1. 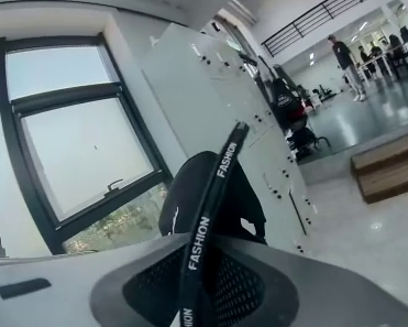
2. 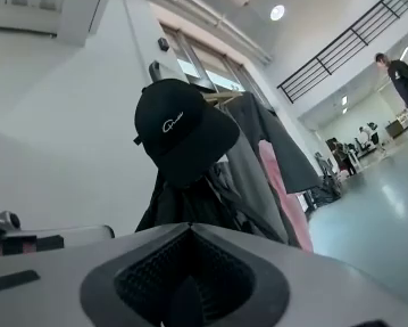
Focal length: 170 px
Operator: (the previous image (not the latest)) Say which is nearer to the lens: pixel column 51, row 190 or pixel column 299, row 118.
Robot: It's pixel column 51, row 190.
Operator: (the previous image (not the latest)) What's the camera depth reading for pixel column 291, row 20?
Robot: Maybe 5.00m.
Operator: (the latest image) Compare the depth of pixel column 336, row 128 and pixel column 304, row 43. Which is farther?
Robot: I'd go with pixel column 336, row 128.
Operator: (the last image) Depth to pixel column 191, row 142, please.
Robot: I'd estimate 0.29m.
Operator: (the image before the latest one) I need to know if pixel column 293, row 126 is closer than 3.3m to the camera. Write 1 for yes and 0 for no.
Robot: 1
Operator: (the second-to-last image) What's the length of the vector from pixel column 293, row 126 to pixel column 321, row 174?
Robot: About 0.71m apart.
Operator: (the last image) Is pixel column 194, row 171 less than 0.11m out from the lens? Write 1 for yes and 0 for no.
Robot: 0
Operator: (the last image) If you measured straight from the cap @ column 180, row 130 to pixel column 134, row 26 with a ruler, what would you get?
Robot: About 2.08m.
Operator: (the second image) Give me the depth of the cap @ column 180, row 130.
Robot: Estimated at 0.29m.
